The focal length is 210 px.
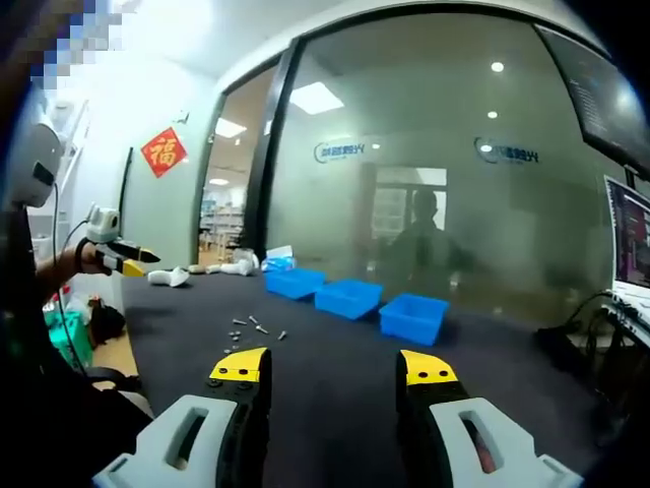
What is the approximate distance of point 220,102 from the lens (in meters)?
1.480

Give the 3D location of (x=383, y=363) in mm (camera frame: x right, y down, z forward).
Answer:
(75, 174, 295)

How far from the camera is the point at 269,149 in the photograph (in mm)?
998

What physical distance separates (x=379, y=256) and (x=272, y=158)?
0.751 m

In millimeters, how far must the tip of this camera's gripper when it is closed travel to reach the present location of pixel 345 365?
194

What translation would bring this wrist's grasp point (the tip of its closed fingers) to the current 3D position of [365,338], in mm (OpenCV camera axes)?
(45, 109, 254)

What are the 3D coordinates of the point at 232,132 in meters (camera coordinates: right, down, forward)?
(-0.848, -0.973, 1.431)

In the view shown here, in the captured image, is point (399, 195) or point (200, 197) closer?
point (399, 195)

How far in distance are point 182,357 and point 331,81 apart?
1174 mm

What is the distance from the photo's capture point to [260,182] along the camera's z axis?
3.288ft

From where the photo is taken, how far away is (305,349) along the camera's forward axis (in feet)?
1.051

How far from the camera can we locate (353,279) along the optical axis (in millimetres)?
796

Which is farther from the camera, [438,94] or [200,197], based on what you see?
[200,197]

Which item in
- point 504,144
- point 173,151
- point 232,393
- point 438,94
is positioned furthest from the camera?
point 173,151

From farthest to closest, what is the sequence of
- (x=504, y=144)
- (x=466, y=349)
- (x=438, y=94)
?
(x=438, y=94) > (x=504, y=144) > (x=466, y=349)

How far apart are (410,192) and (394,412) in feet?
2.099

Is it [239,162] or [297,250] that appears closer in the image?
[297,250]

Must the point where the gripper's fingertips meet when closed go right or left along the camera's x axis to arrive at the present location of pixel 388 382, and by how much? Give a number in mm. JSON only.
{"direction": "right", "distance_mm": 60}

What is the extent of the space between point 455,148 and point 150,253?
2.929 feet

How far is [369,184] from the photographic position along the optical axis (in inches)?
29.57

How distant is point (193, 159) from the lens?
1433mm

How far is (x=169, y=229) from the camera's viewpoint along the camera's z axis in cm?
138.1

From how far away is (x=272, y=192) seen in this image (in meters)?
1.031

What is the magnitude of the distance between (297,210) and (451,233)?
25.35 inches

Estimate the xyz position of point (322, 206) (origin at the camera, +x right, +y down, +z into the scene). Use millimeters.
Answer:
(-51, -179, 864)

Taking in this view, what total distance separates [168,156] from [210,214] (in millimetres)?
670

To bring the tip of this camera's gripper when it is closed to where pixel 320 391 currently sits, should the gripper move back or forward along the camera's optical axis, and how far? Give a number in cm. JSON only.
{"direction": "forward", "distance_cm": 9.3}
